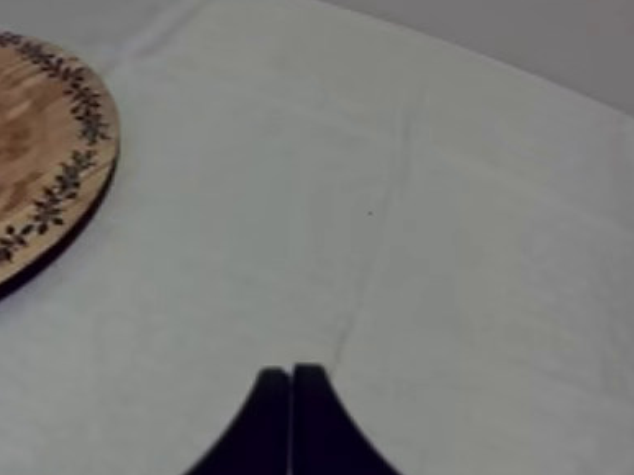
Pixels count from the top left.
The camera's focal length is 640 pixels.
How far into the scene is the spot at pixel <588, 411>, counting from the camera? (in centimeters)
32.9 cm
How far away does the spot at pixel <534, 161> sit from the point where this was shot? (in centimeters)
49.3 cm
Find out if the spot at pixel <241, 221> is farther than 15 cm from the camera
yes
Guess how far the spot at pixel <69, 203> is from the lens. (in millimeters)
336 mm
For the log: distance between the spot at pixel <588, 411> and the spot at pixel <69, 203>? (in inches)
12.4 in
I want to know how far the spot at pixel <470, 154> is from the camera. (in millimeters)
475 mm
